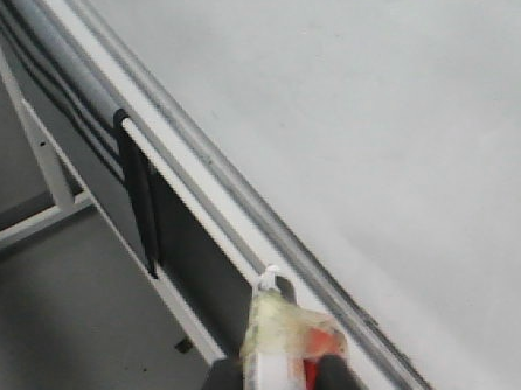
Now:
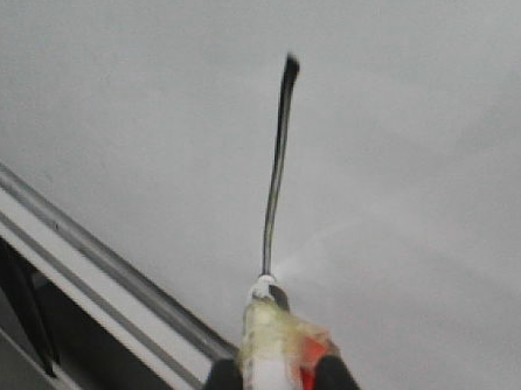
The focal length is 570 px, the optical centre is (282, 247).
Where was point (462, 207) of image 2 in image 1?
out of view
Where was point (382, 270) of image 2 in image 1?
out of view
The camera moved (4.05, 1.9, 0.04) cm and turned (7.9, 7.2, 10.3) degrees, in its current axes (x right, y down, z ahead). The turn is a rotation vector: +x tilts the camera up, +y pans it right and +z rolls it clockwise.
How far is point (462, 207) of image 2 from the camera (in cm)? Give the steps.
Same point in image 1: out of view, so can't triangulate
Depth ≈ 13.6 cm
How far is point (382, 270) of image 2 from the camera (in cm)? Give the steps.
Same point in image 1: out of view, so can't triangulate
Depth ≈ 16.7 cm
